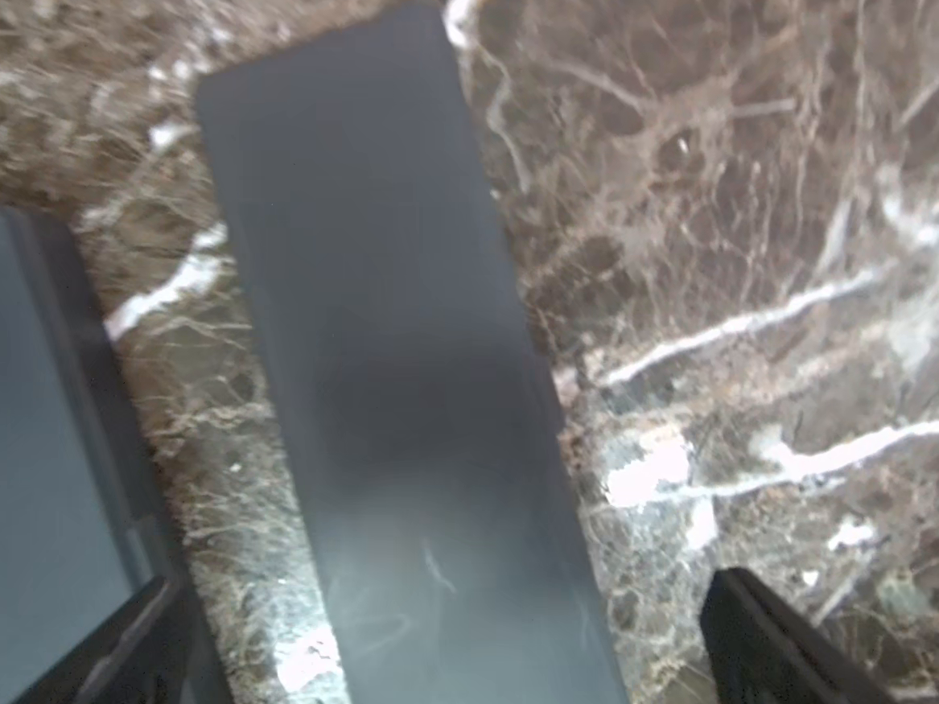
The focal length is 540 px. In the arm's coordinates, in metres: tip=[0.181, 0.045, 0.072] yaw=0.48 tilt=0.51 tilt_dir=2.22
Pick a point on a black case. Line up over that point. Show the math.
Black case: pixel (366, 284)
Where the gripper would land: (458, 514)
Gap right in the picture ~ -0.025 m
Gap up in the picture ~ 0.057 m
Picture right, in the arm's axes = (cos(yaw), sin(yaw)) = (cos(0.48), sin(0.48)) = (0.887, 0.462)
Picture up, in the arm's axes = (-sin(yaw), cos(yaw)) = (-0.462, 0.887)
Move = gap right * picture right + gap up * picture up = -0.025 * (0.887, 0.462) + 0.057 * (-0.462, 0.887) = (-0.049, 0.039) m
Target = tip + move = (0.181, 0.045) + (-0.049, 0.039) = (0.132, 0.084) m
Distance to move = sqrt((-0.049)**2 + 0.039**2) = 0.063 m
Already lined up (within 0.02 m)? 0.063 >= 0.02, so no
